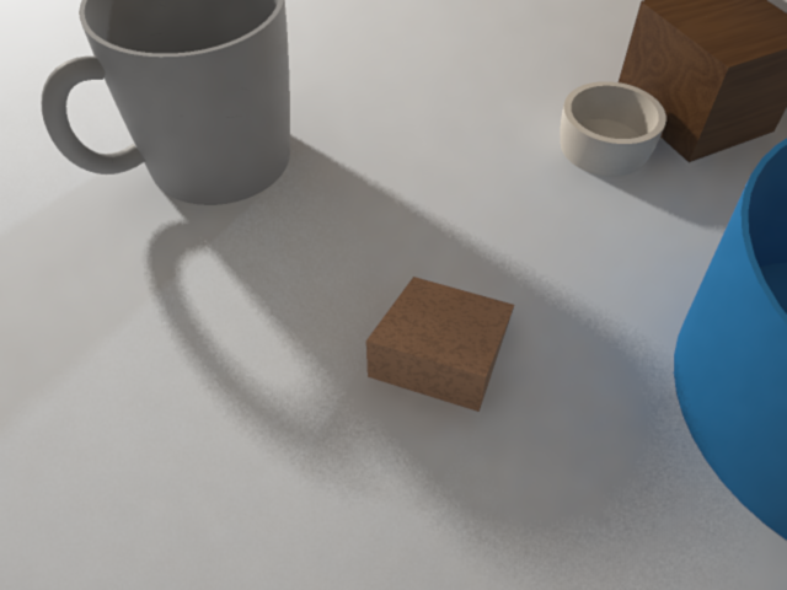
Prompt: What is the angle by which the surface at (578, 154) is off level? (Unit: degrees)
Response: 82°

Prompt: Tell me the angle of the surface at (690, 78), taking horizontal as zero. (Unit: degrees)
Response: 90°

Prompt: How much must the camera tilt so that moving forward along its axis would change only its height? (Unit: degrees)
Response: 39°

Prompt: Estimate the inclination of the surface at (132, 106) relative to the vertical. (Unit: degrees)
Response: 4°

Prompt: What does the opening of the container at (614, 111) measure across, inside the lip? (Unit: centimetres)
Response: 4.4 cm

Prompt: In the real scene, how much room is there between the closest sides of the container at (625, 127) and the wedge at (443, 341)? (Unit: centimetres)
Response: 9.7 cm

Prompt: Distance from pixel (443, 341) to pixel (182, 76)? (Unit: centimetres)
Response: 15.0 cm

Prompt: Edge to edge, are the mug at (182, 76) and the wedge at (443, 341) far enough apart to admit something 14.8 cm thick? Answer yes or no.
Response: no

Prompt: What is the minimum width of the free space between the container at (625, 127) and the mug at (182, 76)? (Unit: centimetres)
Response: 13.8 cm

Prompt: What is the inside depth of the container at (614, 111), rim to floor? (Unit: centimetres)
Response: 2.0 cm

